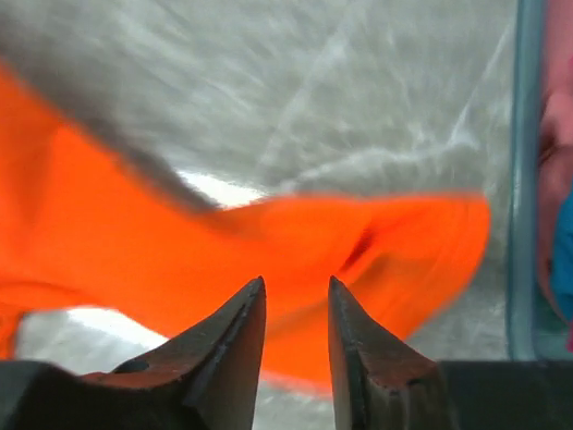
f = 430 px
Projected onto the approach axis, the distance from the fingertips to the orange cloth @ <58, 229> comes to 13.5 cm.
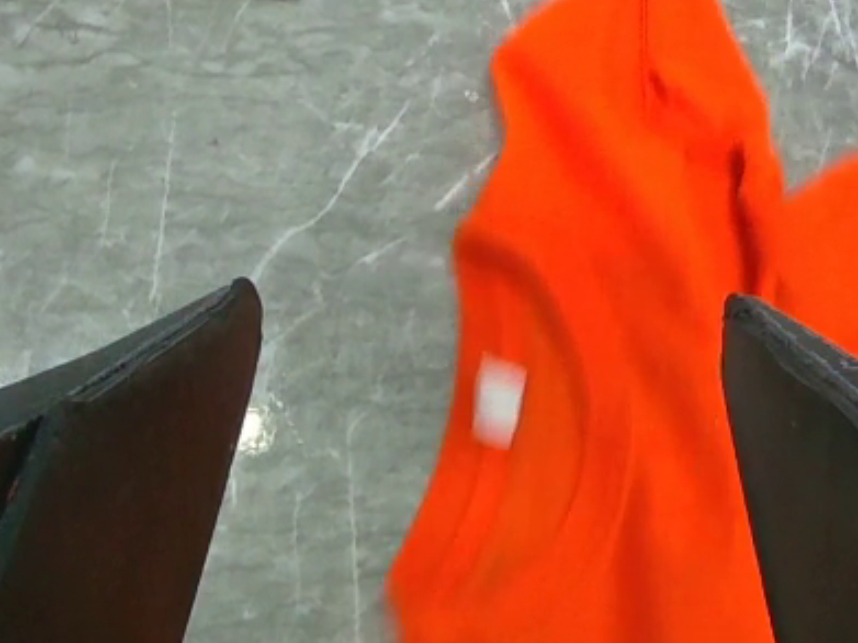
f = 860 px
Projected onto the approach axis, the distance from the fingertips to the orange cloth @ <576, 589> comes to 2.6 cm.
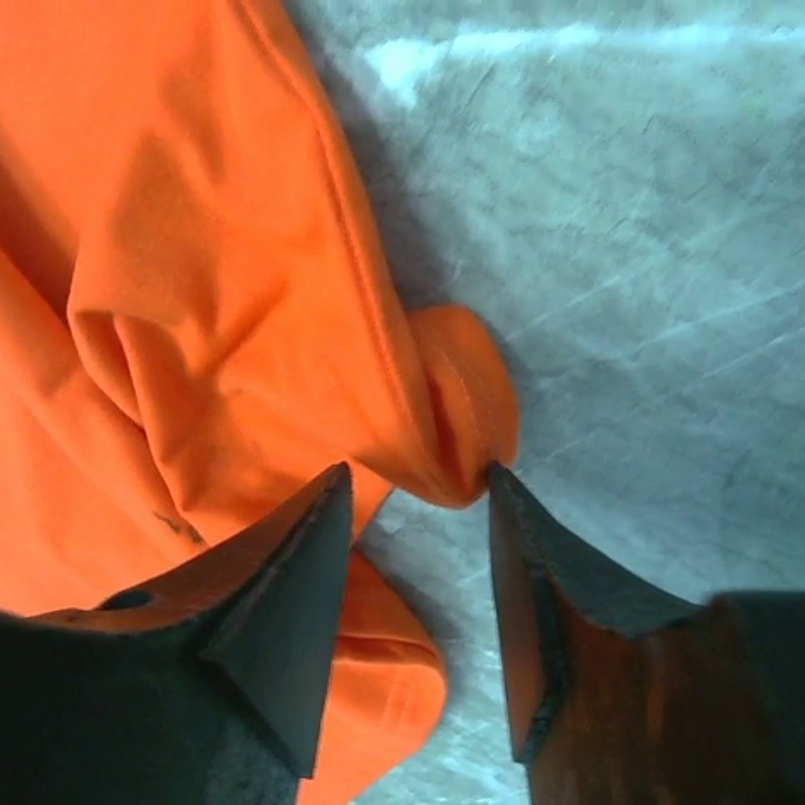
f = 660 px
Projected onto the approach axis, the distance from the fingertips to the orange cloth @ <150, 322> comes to 3.0 cm.
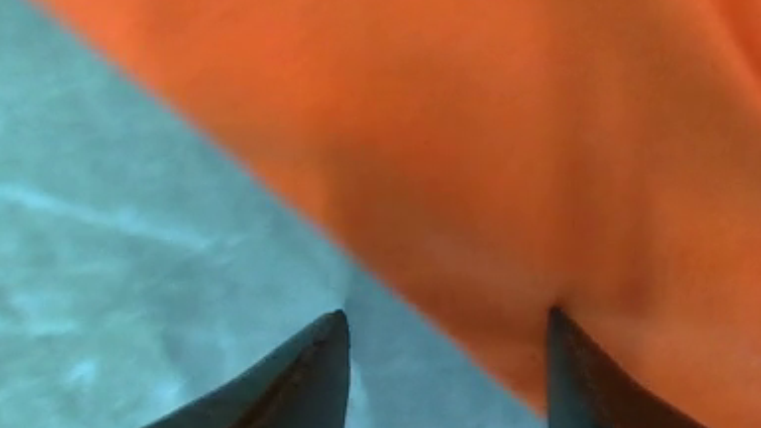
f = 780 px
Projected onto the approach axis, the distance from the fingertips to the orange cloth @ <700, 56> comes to 1.6 cm.
